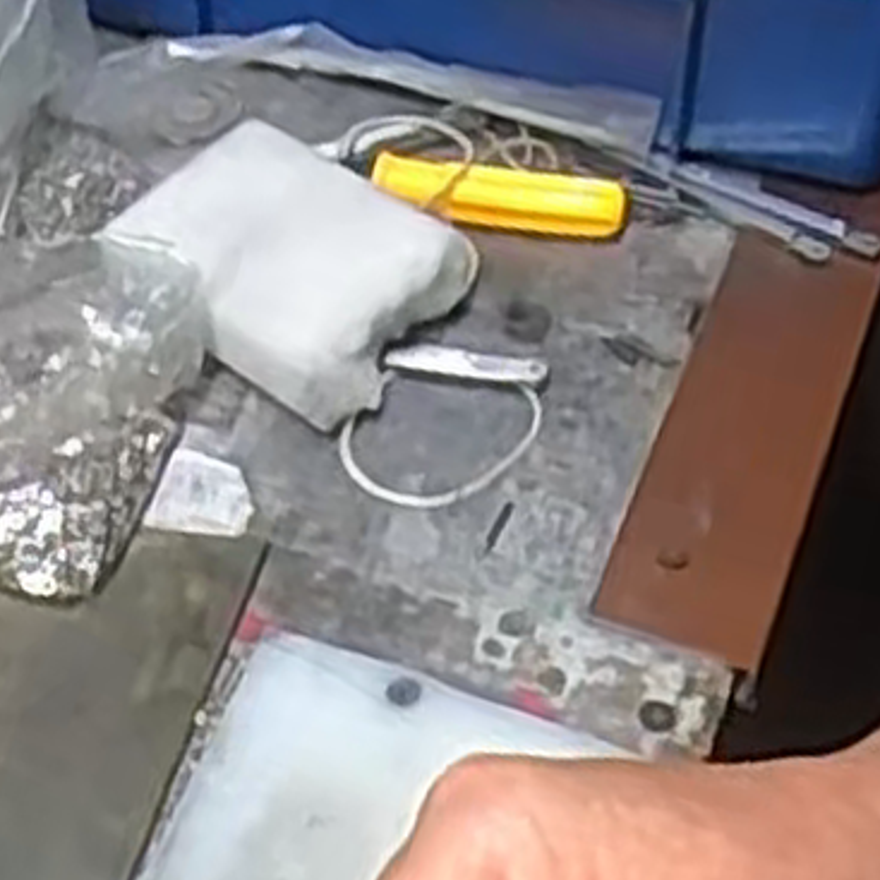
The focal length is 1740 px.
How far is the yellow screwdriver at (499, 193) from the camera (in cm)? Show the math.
Edge pixels: (370, 183), (629, 212)
True size parallel to the image plane ≈ 7.1 cm
Size in the image = sqrt((629 - 370)^2 + (212 - 183)^2) = 261 px
Depth = focal length * true size / size in the image = 1740 * 7.1 / 261 = 47.3 cm
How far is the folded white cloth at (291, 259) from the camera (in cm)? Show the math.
Edge pixels: (138, 199), (382, 400)
True size parallel to the image plane ≈ 8.3 cm
Size in the image = sqrt((382 - 138)^2 + (400 - 199)^2) = 316 px
Depth = focal length * true size / size in the image = 1740 * 8.3 / 316 = 45.7 cm
